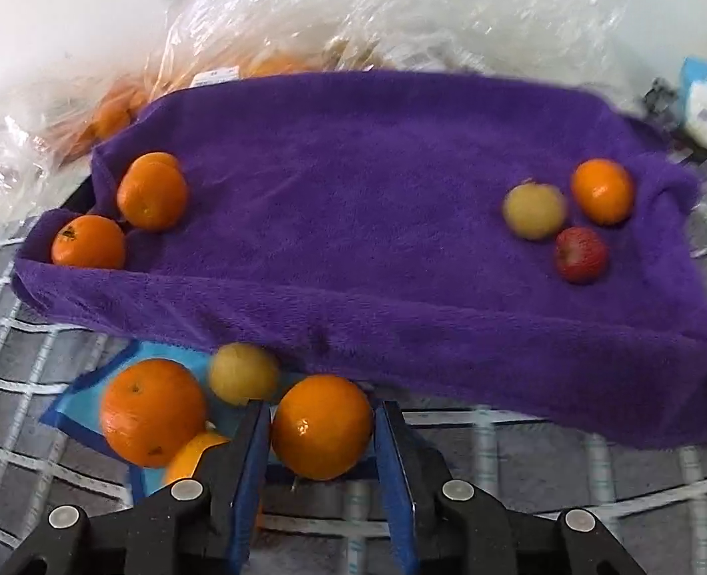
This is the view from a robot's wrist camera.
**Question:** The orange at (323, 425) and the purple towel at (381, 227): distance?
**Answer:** About 0.117 meters

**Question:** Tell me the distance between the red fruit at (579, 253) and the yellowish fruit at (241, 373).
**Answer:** About 0.139 meters

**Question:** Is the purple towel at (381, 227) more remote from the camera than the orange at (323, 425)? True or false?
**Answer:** True

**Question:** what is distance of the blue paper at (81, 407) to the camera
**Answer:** About 0.146 meters

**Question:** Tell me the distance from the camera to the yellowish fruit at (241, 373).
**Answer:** About 0.134 meters

